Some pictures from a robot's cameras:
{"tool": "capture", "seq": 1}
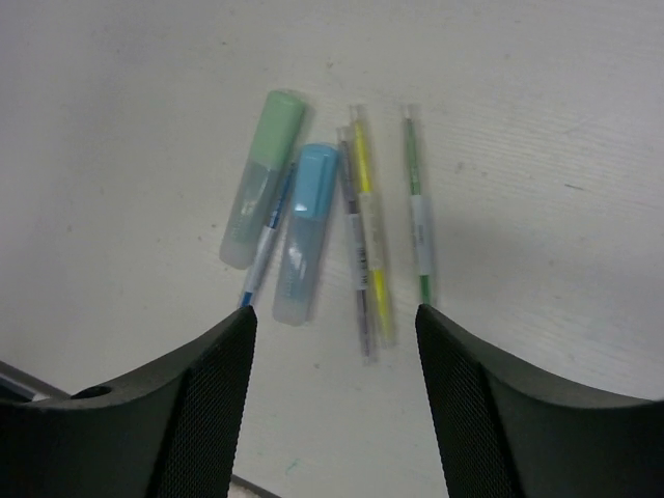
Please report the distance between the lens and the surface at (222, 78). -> 271 mm
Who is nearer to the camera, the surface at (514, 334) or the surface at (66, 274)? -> the surface at (514, 334)
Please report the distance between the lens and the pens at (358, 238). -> 257 mm
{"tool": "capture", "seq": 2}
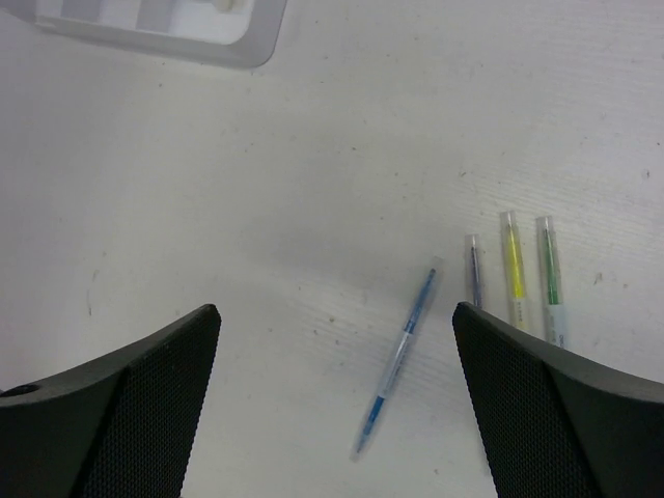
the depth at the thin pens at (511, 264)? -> 252 mm
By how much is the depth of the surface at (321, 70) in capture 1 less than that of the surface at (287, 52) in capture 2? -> 48 mm
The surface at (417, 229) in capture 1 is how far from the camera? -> 245 mm
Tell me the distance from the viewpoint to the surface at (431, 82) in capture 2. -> 268 mm
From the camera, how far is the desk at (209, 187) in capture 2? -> 323 mm
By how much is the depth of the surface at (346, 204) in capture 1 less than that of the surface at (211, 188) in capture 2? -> 64 mm
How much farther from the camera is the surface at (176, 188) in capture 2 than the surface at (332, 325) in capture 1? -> 57 mm
